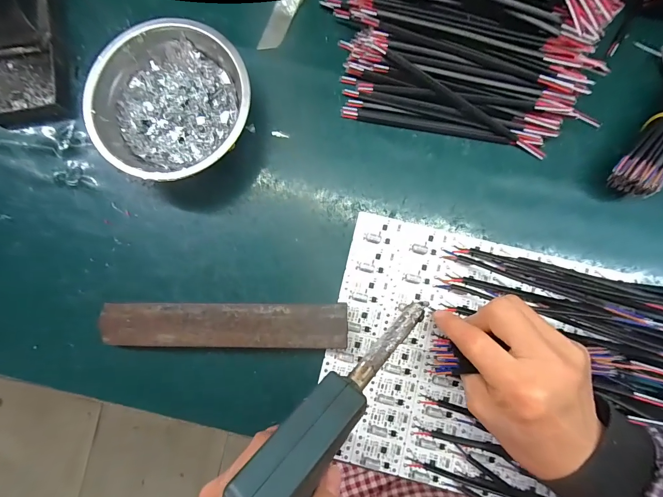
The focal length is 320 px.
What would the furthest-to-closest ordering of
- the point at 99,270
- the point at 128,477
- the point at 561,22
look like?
1. the point at 128,477
2. the point at 99,270
3. the point at 561,22

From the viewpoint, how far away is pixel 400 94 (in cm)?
28.5

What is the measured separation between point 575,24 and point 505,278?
190mm

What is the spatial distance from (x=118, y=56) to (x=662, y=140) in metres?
0.428

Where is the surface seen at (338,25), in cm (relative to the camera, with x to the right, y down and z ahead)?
(0.6, -19.8, 29.4)

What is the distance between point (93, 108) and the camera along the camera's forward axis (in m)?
0.251

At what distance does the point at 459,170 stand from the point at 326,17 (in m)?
0.180

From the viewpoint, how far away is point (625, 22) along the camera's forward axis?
11.75 inches

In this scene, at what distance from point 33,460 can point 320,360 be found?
1.452m

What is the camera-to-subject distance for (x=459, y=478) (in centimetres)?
25.1

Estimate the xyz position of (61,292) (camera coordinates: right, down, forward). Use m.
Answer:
(-0.233, 0.038, 0.271)

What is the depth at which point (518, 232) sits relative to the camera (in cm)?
28.6

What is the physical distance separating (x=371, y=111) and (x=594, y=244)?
229 mm

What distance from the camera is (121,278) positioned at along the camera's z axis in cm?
27.5

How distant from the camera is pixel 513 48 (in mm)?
259

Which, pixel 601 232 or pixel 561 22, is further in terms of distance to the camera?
pixel 601 232

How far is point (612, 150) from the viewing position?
28.8 cm

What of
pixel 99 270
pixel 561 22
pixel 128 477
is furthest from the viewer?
pixel 128 477

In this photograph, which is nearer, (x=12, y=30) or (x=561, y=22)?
(x=561, y=22)

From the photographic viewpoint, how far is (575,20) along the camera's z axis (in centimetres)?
23.7

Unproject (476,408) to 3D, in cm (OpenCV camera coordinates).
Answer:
(10.1, 11.2, 22.3)

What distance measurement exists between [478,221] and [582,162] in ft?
0.338
